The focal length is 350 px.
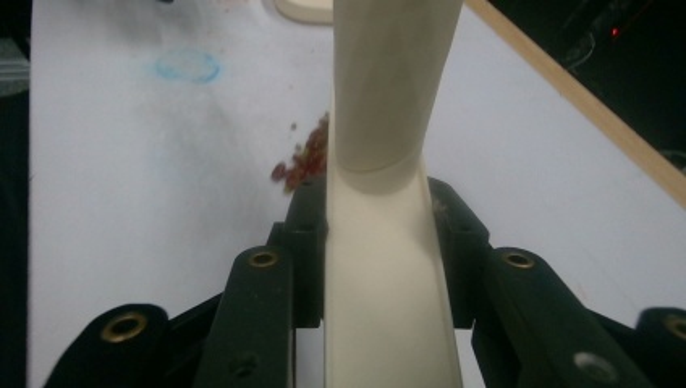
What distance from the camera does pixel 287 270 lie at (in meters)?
0.069

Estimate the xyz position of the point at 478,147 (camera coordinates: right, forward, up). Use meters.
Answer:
(0.122, 0.317, 0.041)

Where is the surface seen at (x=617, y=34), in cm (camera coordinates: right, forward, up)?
(128.7, 163.5, 74.6)

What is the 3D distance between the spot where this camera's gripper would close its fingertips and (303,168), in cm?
14.9

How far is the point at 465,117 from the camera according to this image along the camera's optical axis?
0.339m

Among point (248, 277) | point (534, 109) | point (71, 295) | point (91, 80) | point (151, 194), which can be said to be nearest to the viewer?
point (248, 277)

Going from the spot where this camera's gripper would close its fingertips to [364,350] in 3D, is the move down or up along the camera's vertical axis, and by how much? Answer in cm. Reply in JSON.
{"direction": "down", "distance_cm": 2.5}

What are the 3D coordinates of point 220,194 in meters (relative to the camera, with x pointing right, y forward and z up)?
(-0.078, 0.227, -0.001)

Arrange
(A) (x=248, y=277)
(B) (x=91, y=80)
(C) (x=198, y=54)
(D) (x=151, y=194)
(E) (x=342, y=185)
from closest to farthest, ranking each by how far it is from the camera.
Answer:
1. (A) (x=248, y=277)
2. (E) (x=342, y=185)
3. (D) (x=151, y=194)
4. (B) (x=91, y=80)
5. (C) (x=198, y=54)

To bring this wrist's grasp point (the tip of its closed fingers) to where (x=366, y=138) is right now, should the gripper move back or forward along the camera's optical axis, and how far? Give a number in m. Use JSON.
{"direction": "back", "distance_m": 0.025}

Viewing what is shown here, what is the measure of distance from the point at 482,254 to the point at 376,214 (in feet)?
0.090

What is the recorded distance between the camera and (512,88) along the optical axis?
0.393m

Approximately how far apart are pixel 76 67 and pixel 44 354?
0.209 meters

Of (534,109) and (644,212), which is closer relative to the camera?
(644,212)

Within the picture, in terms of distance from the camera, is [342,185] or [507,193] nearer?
[342,185]

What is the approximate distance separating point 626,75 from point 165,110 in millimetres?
1986

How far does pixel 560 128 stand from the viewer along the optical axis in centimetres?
36.7

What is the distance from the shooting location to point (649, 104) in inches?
58.09

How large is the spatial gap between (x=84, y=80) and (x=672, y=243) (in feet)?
1.618

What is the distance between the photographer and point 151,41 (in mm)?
299

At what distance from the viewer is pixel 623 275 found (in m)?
0.267

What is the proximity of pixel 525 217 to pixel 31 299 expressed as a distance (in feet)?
1.040

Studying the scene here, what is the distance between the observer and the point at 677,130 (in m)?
1.374

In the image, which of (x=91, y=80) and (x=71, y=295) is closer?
(x=71, y=295)

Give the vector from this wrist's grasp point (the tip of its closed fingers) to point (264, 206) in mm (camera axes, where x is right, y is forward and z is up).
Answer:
(-59, 116, -2)

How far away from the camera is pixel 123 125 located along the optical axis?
24.2cm

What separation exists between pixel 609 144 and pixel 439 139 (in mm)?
208
